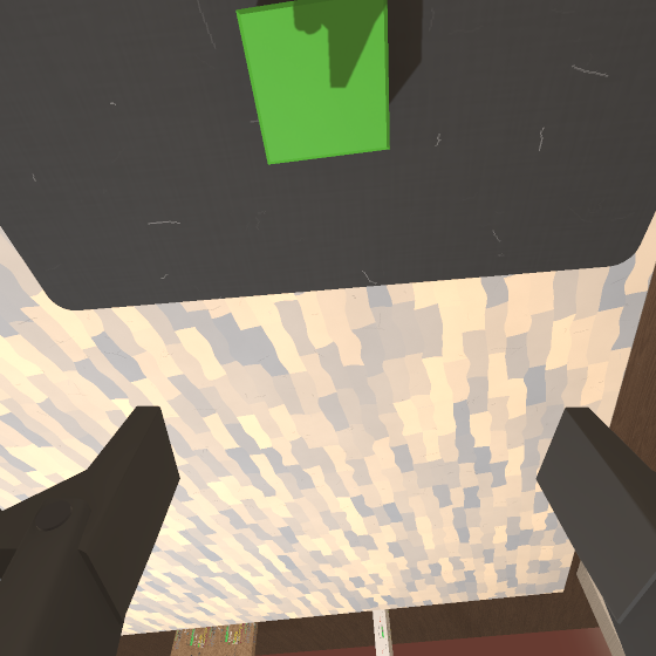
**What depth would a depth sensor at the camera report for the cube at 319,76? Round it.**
Estimated at 14 cm.

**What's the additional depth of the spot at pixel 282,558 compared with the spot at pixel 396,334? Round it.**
by 27 cm

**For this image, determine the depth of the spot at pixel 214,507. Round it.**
The camera is 46 cm from the spot at pixel 214,507.

